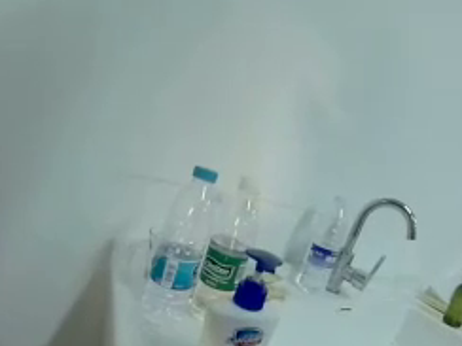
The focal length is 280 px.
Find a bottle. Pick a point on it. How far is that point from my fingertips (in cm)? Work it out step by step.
Where the fingertips would meet: pixel (272, 340), depth ≈ 11.0 cm
Bottle: pixel (180, 244), depth ≈ 35.9 cm
Ahead = object depth − fingertip depth = 35.9 − 11.0 = 24.9 cm
Right of the fingertips ≈ -10.0 cm
Down from the fingertips ≈ -0.8 cm
Distance = √(ahead² + right² + down²) = √(24.9² + (-10.0)² + (-0.8)²) = 26.8 cm
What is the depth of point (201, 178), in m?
0.35
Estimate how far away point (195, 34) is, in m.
0.45
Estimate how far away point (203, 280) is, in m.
0.41
